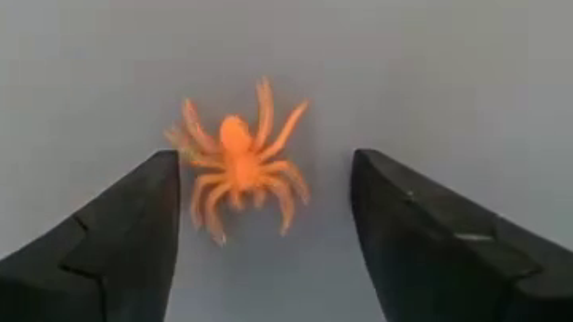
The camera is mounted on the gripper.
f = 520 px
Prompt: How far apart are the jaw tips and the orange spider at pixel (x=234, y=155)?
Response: 0.010 metres

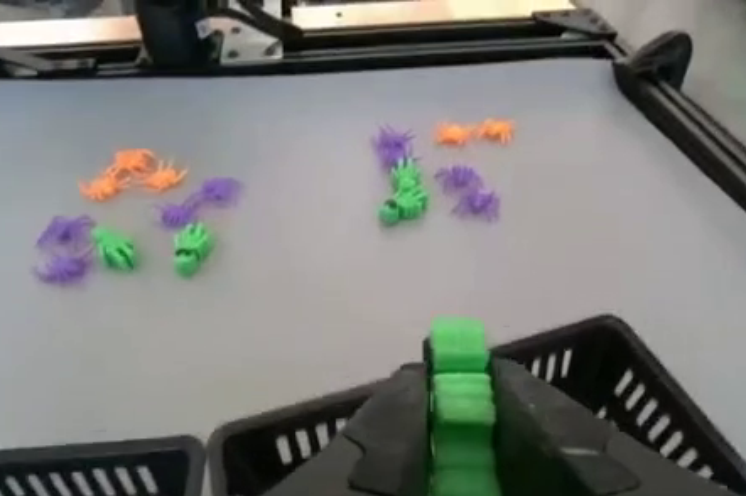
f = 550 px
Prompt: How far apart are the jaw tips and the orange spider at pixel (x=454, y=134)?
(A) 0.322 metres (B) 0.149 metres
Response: (A) 0.322 metres

